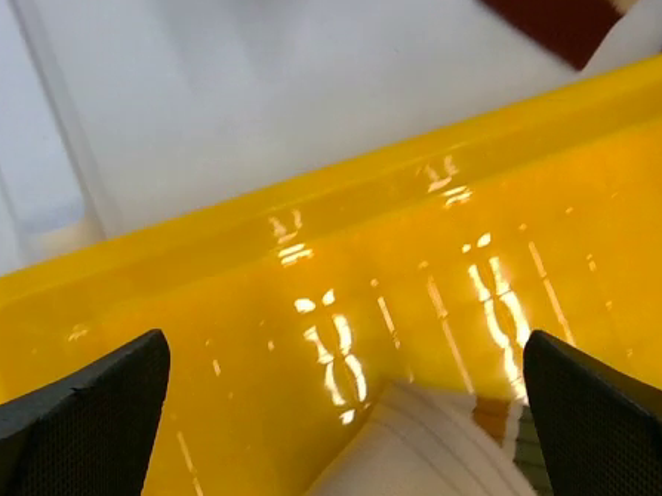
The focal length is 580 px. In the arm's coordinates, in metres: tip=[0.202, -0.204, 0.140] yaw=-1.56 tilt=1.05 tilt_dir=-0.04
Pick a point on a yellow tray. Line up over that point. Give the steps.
Yellow tray: pixel (639, 210)
Going straight down, the gripper lands at: (324, 364)
Offset right in the picture ≈ 0.162 m
Offset up in the picture ≈ 0.078 m
Picture right, in the arm's axes = (cos(yaw), sin(yaw)) = (cos(-1.56), sin(-1.56)) = (0.011, -1.000)
Picture up, in the arm's axes = (-sin(yaw), cos(yaw)) = (1.000, 0.011)
Move = offset right · picture right + offset up · picture up = 0.162 · (0.011, -1.000) + 0.078 · (1.000, 0.011) = (0.080, -0.161) m
Goal = tip + move = (0.202, -0.204) + (0.080, -0.161) = (0.282, -0.365) m
Length of the move = √(0.080² + (-0.161)²) = 0.180 m
Lined up already (within 0.02 m)? 0.180 ≥ 0.02, so no
